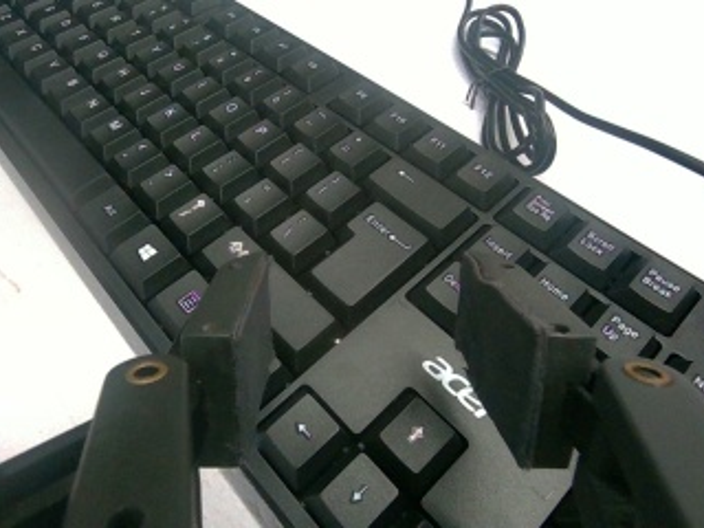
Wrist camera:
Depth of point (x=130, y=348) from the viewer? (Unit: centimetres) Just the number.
14.4
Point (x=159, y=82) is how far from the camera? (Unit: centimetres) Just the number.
19.3
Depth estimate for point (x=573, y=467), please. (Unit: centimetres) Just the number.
11.0
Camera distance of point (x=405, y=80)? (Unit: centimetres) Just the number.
22.7
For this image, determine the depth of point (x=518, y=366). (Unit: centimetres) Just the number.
7.6
